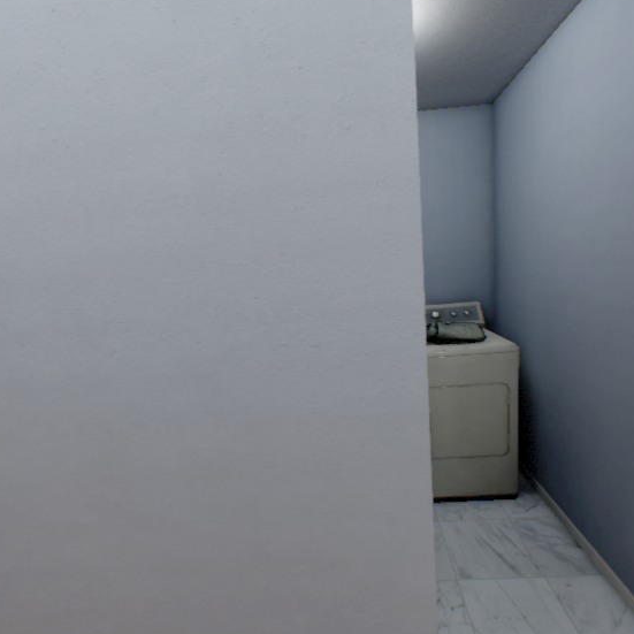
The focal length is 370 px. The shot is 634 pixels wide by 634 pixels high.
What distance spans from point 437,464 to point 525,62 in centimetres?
234

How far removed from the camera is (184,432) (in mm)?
683

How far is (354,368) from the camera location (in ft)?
2.08

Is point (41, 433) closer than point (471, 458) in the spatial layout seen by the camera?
Yes

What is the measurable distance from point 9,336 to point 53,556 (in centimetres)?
45

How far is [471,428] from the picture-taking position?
2.11 meters

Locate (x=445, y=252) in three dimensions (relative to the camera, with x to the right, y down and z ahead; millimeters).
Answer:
(969, -478, 2727)

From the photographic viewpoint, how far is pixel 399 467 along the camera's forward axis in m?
0.65

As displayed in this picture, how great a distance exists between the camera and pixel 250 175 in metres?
0.61

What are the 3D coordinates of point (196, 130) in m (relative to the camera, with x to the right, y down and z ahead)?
(-0.19, -0.29, 0.61)

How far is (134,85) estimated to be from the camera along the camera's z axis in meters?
0.61

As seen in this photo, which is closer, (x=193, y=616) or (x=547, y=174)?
(x=193, y=616)

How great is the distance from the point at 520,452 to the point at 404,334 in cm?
234

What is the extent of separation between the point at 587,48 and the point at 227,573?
224cm

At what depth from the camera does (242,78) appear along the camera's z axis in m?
0.59

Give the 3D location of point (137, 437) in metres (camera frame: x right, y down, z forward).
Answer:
(-0.33, 0.23, 0.69)

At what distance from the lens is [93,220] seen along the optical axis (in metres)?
0.64

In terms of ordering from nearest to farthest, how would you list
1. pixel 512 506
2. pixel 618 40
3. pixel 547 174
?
pixel 618 40 < pixel 547 174 < pixel 512 506

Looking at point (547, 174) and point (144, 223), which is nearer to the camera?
point (144, 223)

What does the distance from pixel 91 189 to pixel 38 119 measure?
0.43 feet

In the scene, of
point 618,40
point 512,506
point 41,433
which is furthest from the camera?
point 512,506

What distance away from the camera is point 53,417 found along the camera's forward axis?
0.70 m

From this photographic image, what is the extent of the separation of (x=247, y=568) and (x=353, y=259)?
24.8 inches
